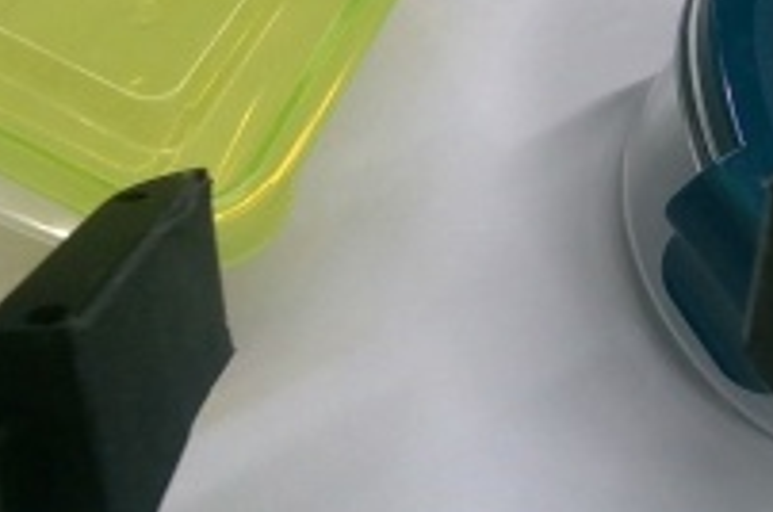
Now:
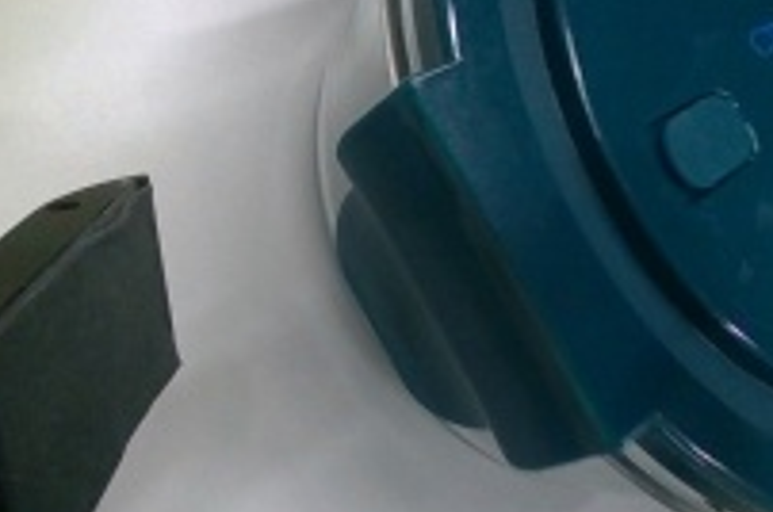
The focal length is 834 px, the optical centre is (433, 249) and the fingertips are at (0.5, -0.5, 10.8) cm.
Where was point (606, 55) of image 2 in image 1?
out of view
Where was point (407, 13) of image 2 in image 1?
[702, 116]
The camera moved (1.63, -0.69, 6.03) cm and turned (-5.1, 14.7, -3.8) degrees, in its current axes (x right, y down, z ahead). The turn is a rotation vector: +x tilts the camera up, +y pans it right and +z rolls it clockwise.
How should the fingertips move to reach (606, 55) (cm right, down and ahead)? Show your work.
In image 1: out of view, so can't triangulate
Estimated depth ≈ 12.4 cm
Right of the camera = (x - centre x) * depth / focal length = (606 - 433) * 12.4 / 834 = 2.6 cm
Down from the camera = (y - centre y) * depth / focal length = (55 - 249) * 12.4 / 834 = -2.9 cm
Offset = (right, down, depth) - fingertips = (2.6, -2.9, 12.4) - (0.5, -0.5, 10.8) = (2.1, -2.4, 1.6) cm
Would closing now pinch that exact spot? no
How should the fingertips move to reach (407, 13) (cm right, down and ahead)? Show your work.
In image 1: (702, 116)
Lens distortion: small
With the camera's turn undone = (702, 116) rotated by (5.1, -14.7, 3.8) degrees = (492, 57)
Shift in x = 492 - 407 = 85 px
Pixels from centre = 492 - 433 = 59 px
Depth = (focal length * move right - pixels from centre * move ahead) / shift = (834 * 1.63 - 59 * 6.03) / 85 = (1359.42 - 355.77) / 85 = 1003.65 / 85 = 11.8 cm
Right of the camera = (x - centre x) * depth / focal length = (407 - 433) * 11.8 / 834 = -0.4 cm
Down from the camera = (y - centre y) * depth / focal length = (13 - 249) * 11.8 / 834 = -3.3 cm
Offset = (right, down, depth) - fingertips = (-0.4, -3.3, 11.8) - (0.5, -0.5, 10.8) = (-0.9, -2.8, 1.0) cm
Would closing now pinch that exact spot? no
